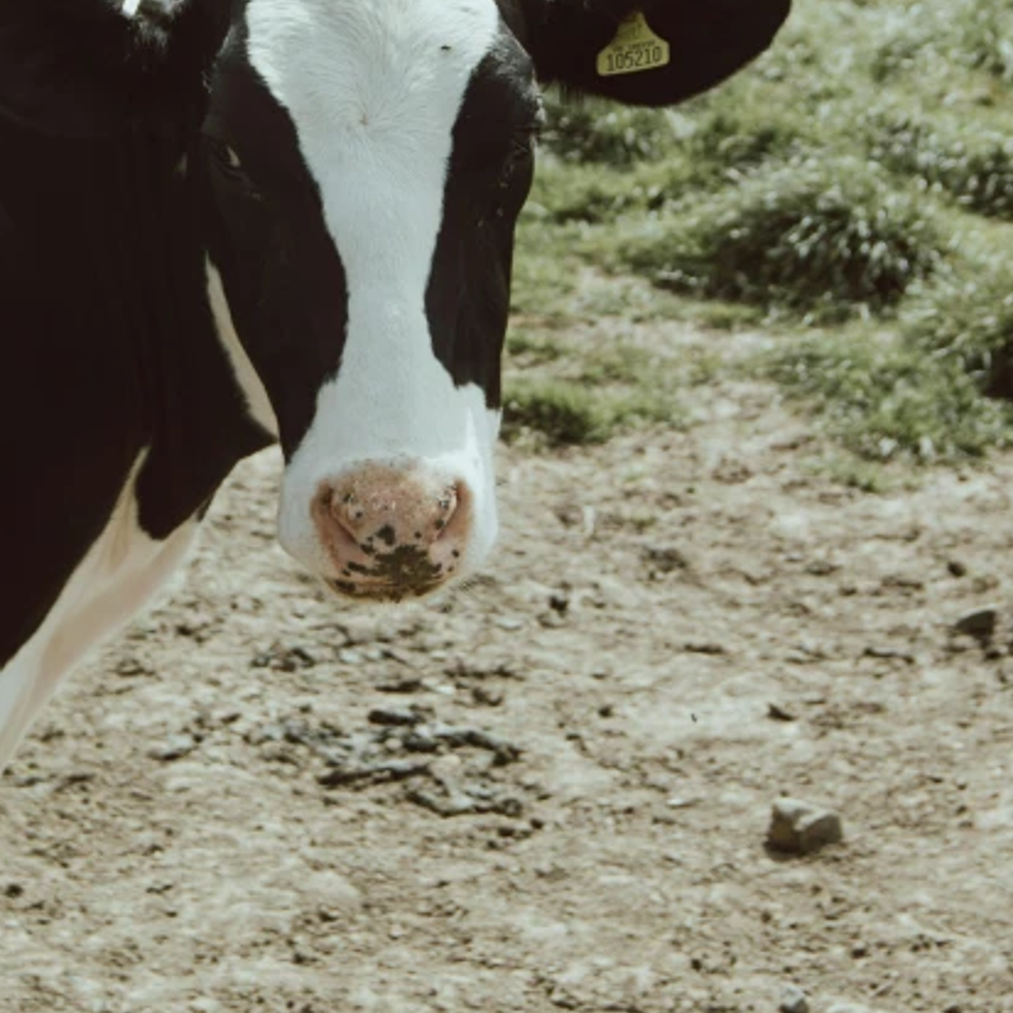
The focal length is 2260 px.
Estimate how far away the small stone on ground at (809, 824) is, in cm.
475.4
